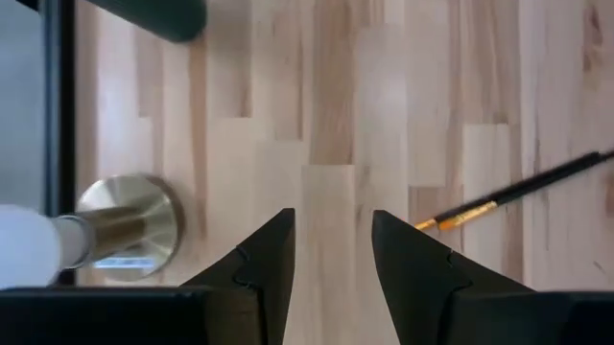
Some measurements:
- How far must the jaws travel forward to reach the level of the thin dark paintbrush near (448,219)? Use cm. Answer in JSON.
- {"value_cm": 12.7}
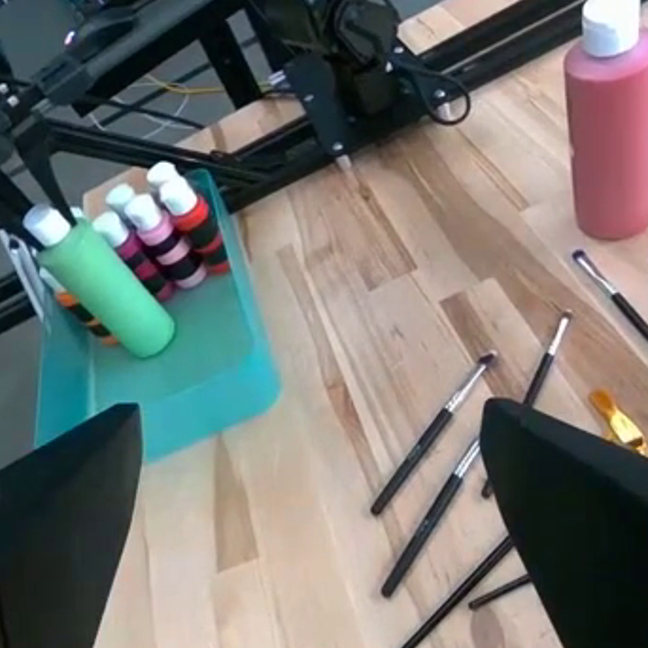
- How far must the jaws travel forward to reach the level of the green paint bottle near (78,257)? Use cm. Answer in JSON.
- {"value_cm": 35.9}
